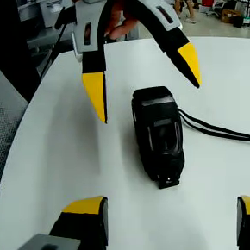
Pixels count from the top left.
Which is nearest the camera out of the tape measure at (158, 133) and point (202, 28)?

The tape measure at (158, 133).

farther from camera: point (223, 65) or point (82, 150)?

Point (223, 65).

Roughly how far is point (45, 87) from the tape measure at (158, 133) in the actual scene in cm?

The distance is about 33.9cm.

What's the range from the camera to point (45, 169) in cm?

Point (45, 169) sits about 23.7cm away.

